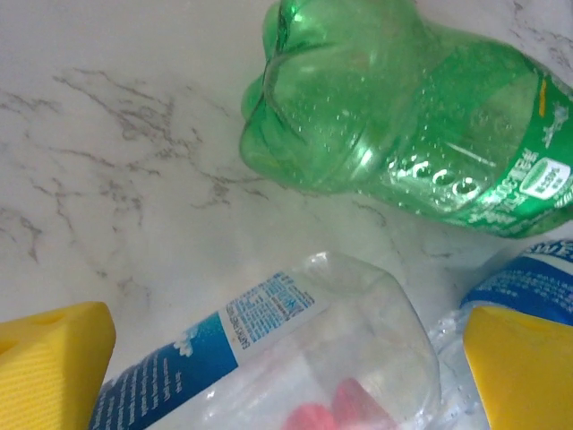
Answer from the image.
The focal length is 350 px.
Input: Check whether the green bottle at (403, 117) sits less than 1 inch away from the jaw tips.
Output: No
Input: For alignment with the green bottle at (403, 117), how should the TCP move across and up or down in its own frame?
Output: 0.028 m to the right, 0.050 m up
